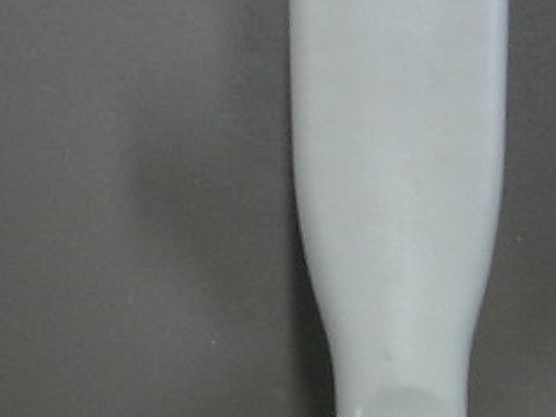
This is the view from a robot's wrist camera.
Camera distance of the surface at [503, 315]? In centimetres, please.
about 24.1 centimetres
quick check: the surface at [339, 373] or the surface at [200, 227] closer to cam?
the surface at [339, 373]
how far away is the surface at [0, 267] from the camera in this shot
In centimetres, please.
about 25.9 centimetres
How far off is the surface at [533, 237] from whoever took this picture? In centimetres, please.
about 23.7 centimetres
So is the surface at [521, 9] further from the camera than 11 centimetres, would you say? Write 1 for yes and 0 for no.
1
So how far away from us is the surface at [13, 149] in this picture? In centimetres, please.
about 25.4 centimetres
